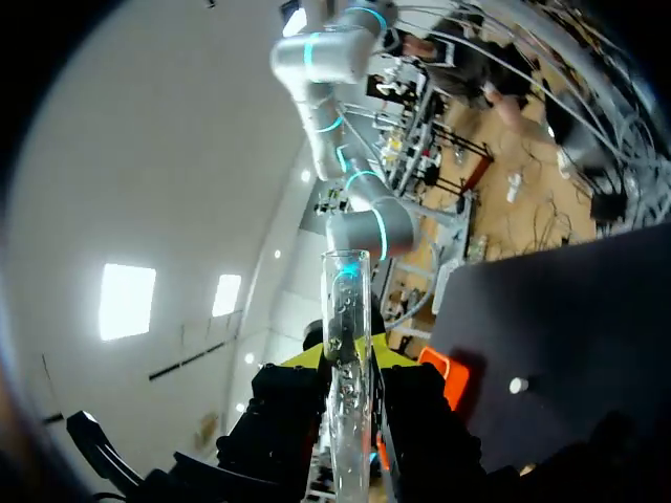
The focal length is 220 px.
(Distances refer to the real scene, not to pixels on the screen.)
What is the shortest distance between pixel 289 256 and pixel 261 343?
2.245 m

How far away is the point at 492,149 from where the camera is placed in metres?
1.692

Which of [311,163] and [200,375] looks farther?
[311,163]

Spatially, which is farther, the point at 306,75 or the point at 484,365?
the point at 484,365

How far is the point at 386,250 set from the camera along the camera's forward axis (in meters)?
0.416

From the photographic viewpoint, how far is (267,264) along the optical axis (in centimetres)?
413.0

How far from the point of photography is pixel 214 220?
7.301 ft

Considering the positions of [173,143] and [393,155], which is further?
[393,155]

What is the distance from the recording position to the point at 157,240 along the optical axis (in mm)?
1412

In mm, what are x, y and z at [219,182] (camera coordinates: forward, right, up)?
(2089, -1419, 892)

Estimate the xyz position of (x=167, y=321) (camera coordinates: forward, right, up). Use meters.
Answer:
(1.692, -1.854, -0.607)

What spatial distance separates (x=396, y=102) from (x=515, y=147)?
429.5cm

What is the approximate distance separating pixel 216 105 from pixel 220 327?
2999 millimetres

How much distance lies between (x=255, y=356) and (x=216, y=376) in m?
1.663

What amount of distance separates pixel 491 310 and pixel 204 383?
376.1cm

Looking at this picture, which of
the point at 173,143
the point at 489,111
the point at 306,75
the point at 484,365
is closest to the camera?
the point at 306,75

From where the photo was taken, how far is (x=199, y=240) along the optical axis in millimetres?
2056

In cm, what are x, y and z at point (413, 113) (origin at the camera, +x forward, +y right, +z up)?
(277.0, 103.4, 230.0)

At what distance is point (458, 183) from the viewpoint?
251.8 cm

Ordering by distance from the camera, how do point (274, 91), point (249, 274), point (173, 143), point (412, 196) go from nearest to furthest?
point (173, 143) < point (274, 91) < point (249, 274) < point (412, 196)

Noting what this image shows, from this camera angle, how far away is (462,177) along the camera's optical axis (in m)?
2.421

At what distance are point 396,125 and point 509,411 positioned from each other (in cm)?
500.1

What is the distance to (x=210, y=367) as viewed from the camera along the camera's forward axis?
2715mm
